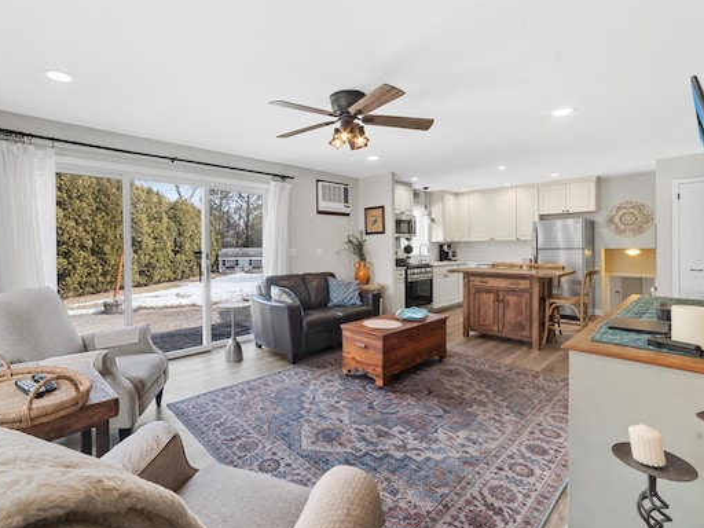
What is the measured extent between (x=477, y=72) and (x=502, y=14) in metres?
0.60

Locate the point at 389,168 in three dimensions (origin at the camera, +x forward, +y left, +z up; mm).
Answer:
(5312, -518, 1400)

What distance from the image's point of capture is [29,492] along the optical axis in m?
0.30

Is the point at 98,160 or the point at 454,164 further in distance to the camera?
the point at 454,164

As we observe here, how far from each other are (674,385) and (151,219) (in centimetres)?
413

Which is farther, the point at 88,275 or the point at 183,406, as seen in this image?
the point at 88,275

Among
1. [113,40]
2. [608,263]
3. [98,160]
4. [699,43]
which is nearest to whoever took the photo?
[113,40]

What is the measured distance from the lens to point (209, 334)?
419cm

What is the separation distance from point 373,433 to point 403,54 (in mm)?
2358

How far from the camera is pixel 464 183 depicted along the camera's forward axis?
6751 mm

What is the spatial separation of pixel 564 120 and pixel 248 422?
369cm

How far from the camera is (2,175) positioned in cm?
261

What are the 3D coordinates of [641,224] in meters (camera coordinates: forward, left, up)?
(6.14, -4.52, 0.63)

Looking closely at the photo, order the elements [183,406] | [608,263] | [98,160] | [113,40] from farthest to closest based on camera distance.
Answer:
[608,263], [98,160], [183,406], [113,40]

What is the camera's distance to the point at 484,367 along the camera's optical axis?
145 inches

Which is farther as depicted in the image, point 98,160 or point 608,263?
point 608,263

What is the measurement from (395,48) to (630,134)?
3151 millimetres

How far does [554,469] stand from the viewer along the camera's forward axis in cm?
210

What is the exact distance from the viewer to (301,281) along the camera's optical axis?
460cm

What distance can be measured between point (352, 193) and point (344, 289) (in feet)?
6.25

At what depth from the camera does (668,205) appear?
15.9 ft

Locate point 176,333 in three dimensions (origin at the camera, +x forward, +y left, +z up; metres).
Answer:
(4.17, 2.12, -0.83)

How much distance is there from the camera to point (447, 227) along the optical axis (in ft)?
25.6
